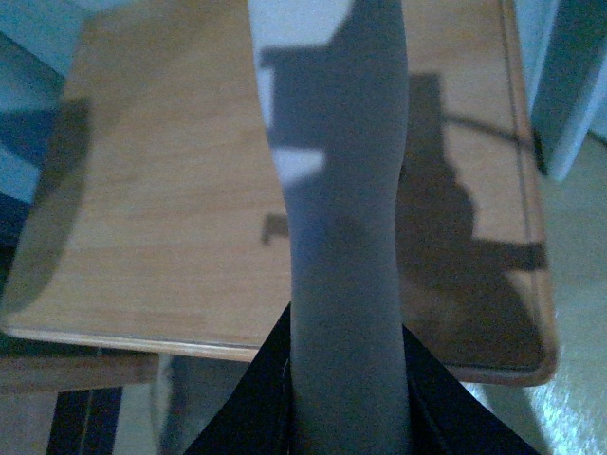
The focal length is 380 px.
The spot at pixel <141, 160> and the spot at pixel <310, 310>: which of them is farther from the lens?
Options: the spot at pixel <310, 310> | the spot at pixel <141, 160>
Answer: the spot at pixel <141, 160>
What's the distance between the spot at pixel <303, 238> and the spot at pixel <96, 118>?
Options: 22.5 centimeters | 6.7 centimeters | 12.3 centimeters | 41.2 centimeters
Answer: 41.2 centimeters
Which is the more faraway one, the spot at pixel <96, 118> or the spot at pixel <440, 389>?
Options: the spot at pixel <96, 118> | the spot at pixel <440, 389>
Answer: the spot at pixel <96, 118>
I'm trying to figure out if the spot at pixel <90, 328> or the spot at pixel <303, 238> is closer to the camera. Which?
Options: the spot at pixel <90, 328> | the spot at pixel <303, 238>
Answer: the spot at pixel <303, 238>
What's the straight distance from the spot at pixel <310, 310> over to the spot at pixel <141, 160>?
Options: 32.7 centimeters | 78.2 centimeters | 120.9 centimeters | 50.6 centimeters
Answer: 32.7 centimeters
